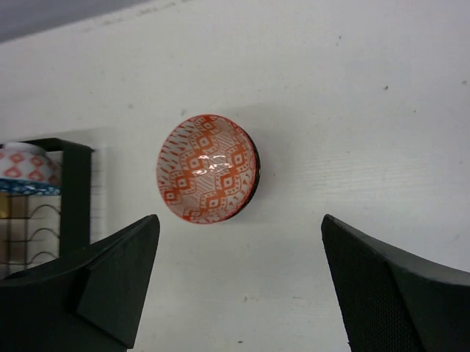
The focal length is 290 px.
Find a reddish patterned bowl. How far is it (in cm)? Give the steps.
Location: (208, 165)
Endpoints: (169, 208), (245, 132)
Size in the image = sqrt((245 - 169)^2 + (208 - 132)^2) = 107 px
True size: about 11.7 cm
Depth = focal length * true size / size in the image = 290 * 11.7 / 107 = 31.7 cm
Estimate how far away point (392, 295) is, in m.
0.078
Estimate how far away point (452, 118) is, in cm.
30.2
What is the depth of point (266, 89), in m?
0.365
